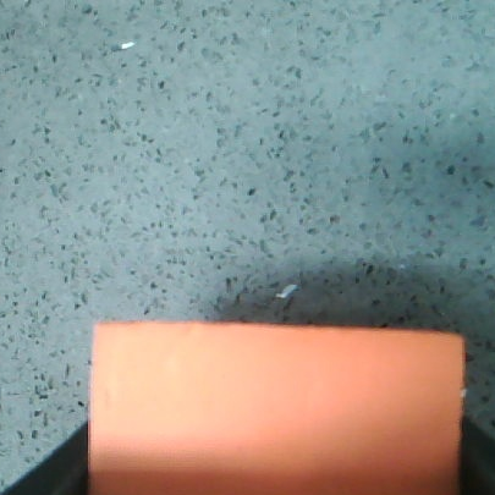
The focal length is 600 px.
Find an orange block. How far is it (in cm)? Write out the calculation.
Position in the image: (264, 455)
Edge pixels: (89, 453), (457, 461)
Size in the image = √((457 - 89)² + (461 - 453)²) = 368 px
Physical size ≈ 5.2 cm
Depth = focal length · physical size / size in the image = 600 · 5.2 / 368 = 8.5 cm
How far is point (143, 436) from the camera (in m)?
0.085
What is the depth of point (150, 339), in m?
0.087
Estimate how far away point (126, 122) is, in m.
0.191
